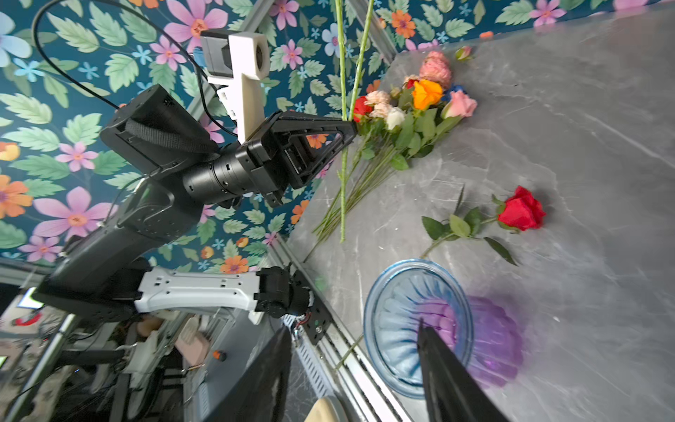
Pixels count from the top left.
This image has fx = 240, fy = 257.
Camera-to-red rose near <522, 210> range? (in meters) Leave out the unit.
0.337
the depth at the point at <359, 193>? (in meters) Leave out the unit.
0.645
Report the depth value at the point at <199, 232>. (in meters) Leave out the unit.
0.712
Is it the case that the point at <213, 253> lies farther from the camera than the point at <526, 57>?
yep
what is distance of the point at <169, 196> to the camera
(in meters) Leave out the unit.
0.262
Where along the depth axis is the point at <229, 269>, counting from the camera? (in meters) Leave out the unit.
0.798
